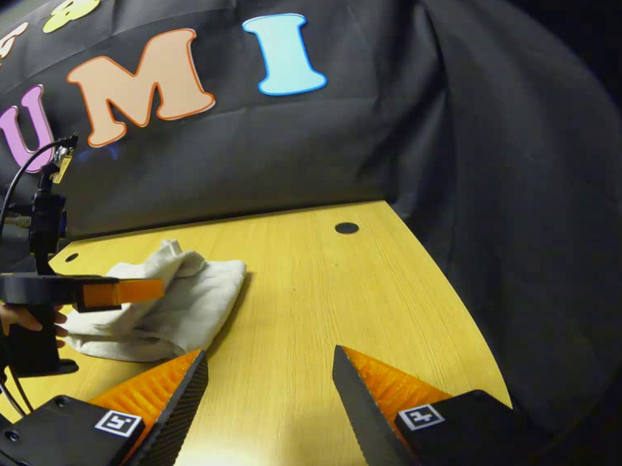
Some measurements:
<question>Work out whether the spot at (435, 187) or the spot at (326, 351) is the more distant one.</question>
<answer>The spot at (435, 187).</answer>
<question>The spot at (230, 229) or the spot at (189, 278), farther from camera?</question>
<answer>The spot at (230, 229).</answer>
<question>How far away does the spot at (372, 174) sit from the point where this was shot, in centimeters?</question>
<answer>68.5cm.</answer>
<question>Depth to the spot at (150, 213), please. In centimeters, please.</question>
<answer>66.4cm.</answer>
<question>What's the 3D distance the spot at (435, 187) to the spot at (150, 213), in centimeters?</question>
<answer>83.4cm.</answer>
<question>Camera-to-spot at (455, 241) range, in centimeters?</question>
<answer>73.6cm.</answer>
